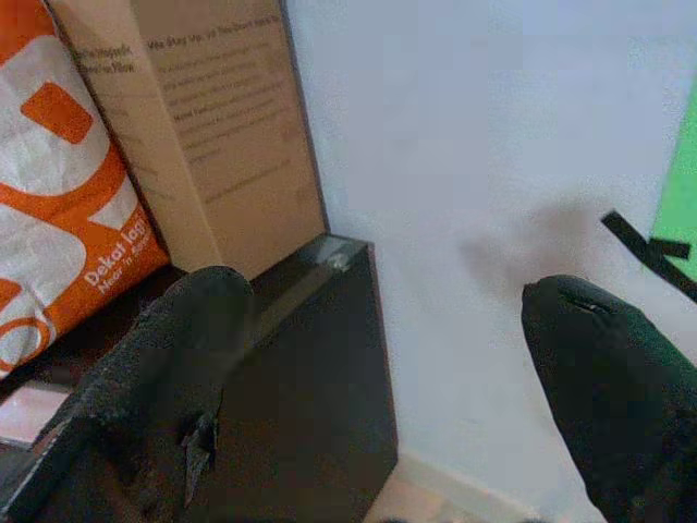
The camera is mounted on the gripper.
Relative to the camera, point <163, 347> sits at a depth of 7 cm.
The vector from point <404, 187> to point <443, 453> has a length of 54 cm.
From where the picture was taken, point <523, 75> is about 40 cm away.
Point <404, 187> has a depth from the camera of 54 cm.
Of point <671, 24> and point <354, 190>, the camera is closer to point <671, 24>.
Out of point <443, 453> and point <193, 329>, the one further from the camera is point <443, 453>.
